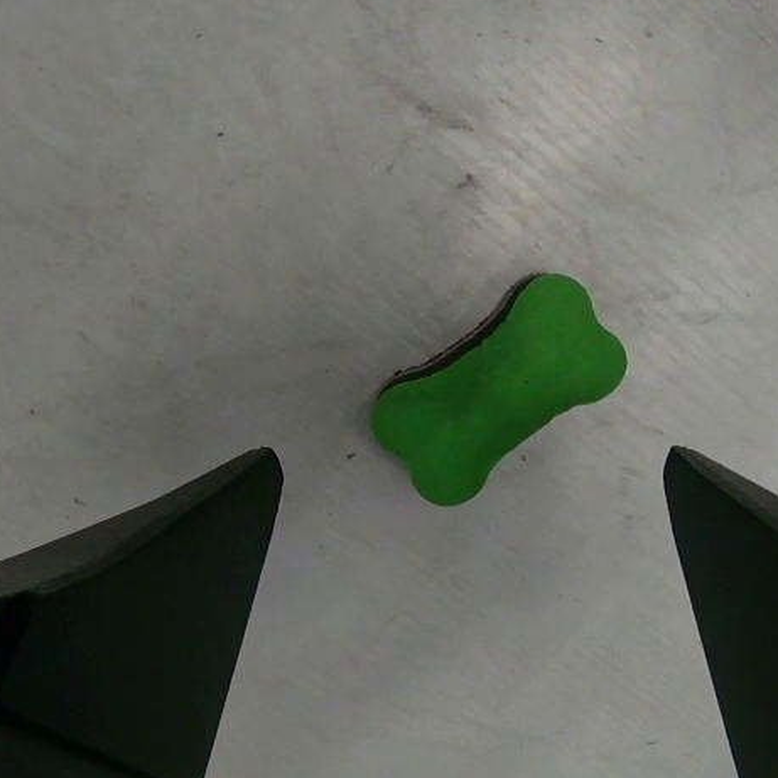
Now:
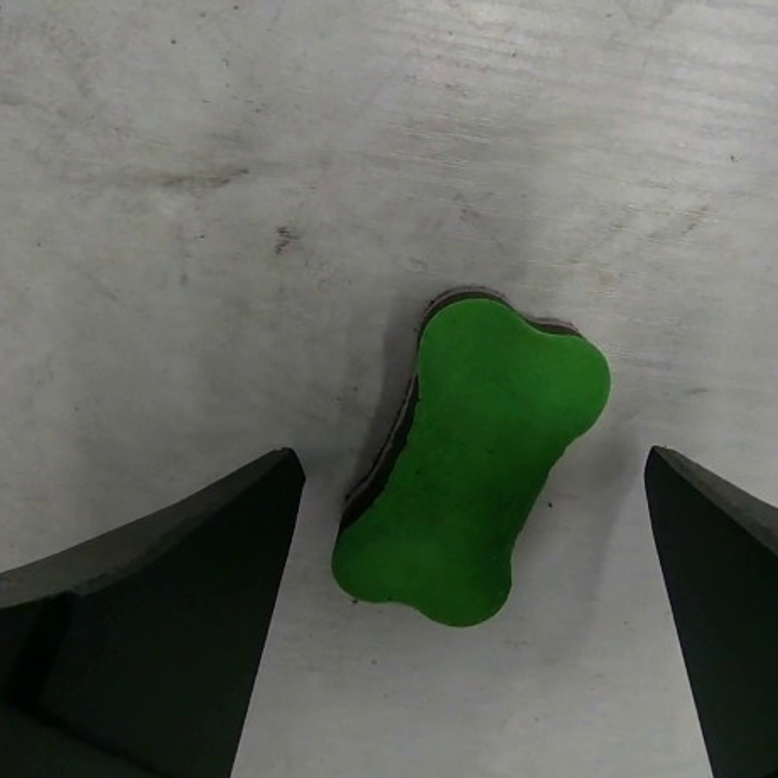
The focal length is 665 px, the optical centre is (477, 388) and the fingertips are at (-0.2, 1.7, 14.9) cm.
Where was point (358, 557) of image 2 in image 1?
[397, 407]
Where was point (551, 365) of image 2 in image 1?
[594, 345]
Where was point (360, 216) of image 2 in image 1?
[522, 196]
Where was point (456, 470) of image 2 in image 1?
[498, 382]
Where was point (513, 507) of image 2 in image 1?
[517, 430]
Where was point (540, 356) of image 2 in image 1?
[591, 337]
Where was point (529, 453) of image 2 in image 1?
[550, 395]
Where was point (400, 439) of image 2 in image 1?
[469, 345]
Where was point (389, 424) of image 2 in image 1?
[458, 336]
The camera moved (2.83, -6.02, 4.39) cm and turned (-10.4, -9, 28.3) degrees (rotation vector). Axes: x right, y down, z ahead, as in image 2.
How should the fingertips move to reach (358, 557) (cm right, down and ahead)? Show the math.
Same point in image 1: (397, 407)
Lens distortion: small
Corrected for the turn = (397, 407) rotated by (10.4, 9, -28.3) degrees = (487, 301)
Shift in y = 301 - 557 = -256 px
Pixels from centre = 301 - 388 = -87 px
Depth = (focal length * move down - pixels from centre * move ahead) / shift = (665 * (-6.02) - (-87) * 4.39) / (-256) = (-4003.3 - (-381.93)) / (-256) = -3621.37 / (-256) = 14.1 cm
Right of the camera = (x - centre x) * depth / focal length = (358 - 477) * 14.1 / 665 = -2.5 cm
Down from the camera = (y - centre y) * depth / focal length = (557 - 388) * 14.1 / 665 = 3.6 cm
From the fingertips = (right, down, depth) - fingertips = (-2.5, 3.6, 14.1) - (-0.2, 1.7, 14.9) = (-2.3, 1.9, -0.8) cm
Between the fingers? maybe
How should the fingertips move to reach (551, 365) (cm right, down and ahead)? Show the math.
Same point in image 1: (594, 345)
Lens distortion: small
Corrected for the turn = (594, 345) rotated by (10.4, 9, -28.3) degrees = (640, 140)
Shift in y = 140 - 365 = -225 px
Pixels from centre = 140 - 388 = -248 px
Depth = (focal length * move down - pixels from centre * move ahead) / shift = (665 * (-6.02) - (-248) * 4.39) / (-225) = (-4003.3 - (-1088.72)) / (-225) = -2914.58 / (-225) = 13.0 cm
Right of the camera = (x - centre x) * depth / focal length = (551 - 477) * 13.0 / 665 = 1.4 cm
Down from the camera = (y - centre y) * depth / focal length = (365 - 388) * 13.0 / 665 = -0.4 cm
From the fingertips = (right, down, depth) - fingertips = (1.4, -0.4, 13.0) - (-0.2, 1.7, 14.9) = (1.6, -2.1, -1.9) cm
Between the fingers? no
